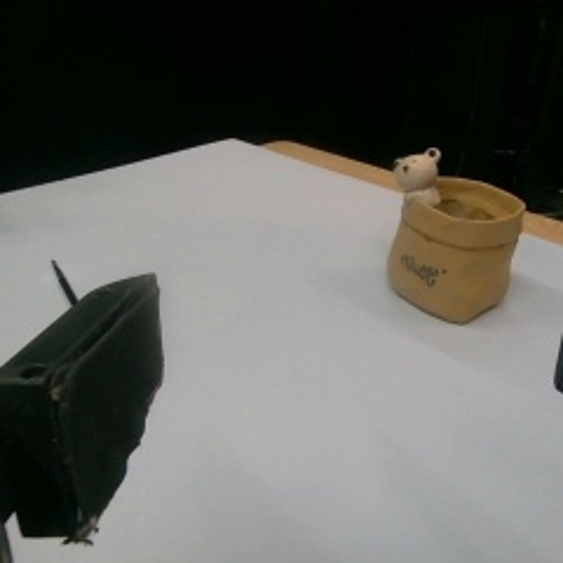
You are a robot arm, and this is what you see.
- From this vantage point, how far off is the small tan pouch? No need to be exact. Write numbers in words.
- Three hundred twenty millimetres
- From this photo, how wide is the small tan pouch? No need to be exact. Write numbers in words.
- Seventy-seven millimetres
